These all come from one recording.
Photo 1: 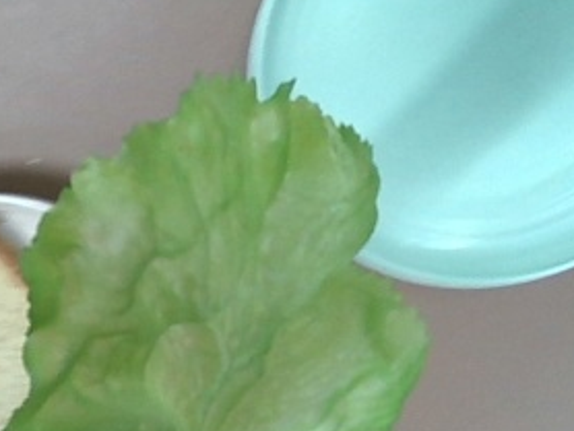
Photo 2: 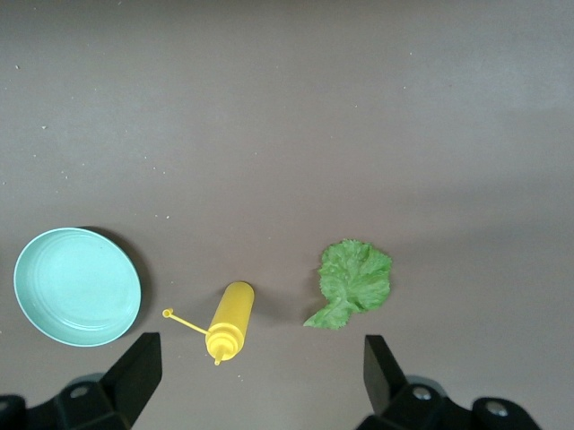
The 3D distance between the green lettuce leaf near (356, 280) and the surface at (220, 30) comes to 42 centimeters.
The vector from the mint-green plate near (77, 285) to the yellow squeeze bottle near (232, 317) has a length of 30 centimeters.
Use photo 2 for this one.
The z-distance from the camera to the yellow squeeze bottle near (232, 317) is 44 centimeters.
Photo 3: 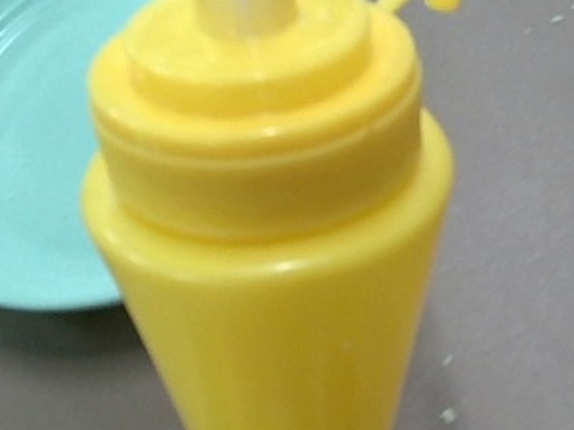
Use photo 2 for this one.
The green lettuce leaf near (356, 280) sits 54 centimeters from the camera.
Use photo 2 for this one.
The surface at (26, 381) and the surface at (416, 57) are 83 centimeters apart.
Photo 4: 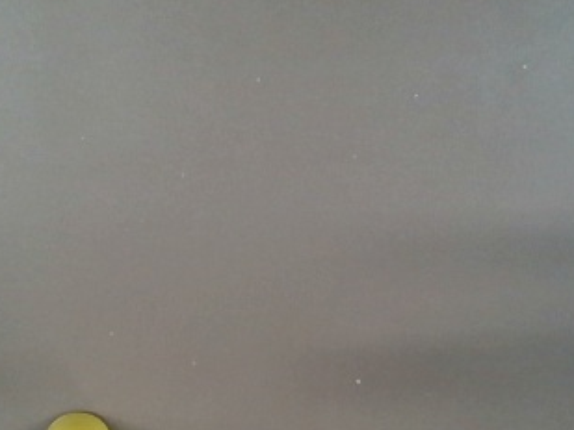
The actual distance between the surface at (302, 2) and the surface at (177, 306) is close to 21 centimeters.
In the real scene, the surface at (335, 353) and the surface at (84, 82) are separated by 25 centimeters, point to point.
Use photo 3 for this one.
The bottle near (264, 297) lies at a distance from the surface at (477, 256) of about 18 centimeters.
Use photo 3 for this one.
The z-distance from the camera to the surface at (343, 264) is 7 centimeters.
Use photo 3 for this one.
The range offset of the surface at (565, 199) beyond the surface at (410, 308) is 17 centimeters.
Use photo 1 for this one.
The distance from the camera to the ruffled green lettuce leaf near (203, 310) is 16 centimeters.
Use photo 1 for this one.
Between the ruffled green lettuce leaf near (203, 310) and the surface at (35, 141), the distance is 26 centimeters.
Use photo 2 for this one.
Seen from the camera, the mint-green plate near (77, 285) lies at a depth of 56 centimeters.
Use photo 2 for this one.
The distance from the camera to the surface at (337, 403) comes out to 60 centimeters.
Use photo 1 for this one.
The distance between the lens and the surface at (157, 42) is 36 centimeters.
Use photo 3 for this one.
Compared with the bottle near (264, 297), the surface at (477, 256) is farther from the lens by 17 centimeters.
